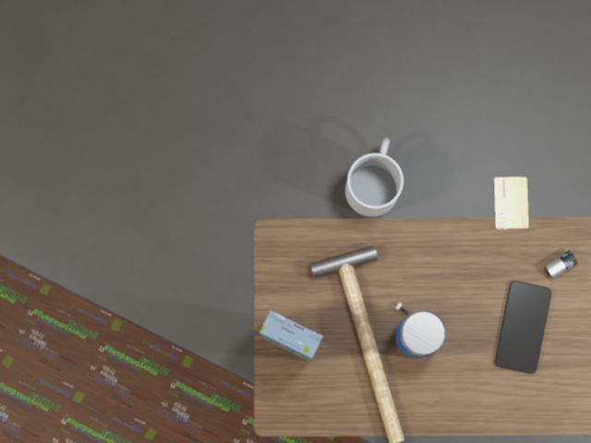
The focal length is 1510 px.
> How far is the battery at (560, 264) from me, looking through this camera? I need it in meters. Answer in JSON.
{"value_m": 2.50}
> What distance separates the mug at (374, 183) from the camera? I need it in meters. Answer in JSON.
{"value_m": 2.54}
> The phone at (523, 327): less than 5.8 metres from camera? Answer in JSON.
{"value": true}
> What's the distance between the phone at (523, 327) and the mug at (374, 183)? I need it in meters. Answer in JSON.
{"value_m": 0.34}
